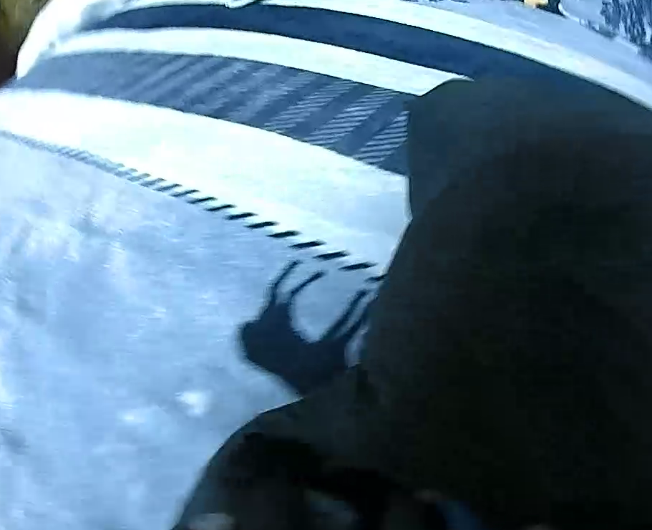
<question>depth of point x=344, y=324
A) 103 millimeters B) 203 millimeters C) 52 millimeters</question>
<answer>B)</answer>
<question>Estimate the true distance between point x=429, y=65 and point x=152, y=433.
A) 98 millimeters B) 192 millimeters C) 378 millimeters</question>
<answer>C)</answer>
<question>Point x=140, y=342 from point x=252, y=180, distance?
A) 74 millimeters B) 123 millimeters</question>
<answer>B)</answer>
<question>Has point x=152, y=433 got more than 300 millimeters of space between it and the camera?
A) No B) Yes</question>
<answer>A)</answer>
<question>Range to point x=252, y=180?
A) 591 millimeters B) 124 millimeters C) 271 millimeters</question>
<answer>C)</answer>
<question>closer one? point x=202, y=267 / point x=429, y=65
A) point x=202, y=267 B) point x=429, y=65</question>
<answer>A)</answer>
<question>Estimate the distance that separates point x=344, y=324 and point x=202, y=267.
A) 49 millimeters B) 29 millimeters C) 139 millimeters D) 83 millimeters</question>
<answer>D)</answer>
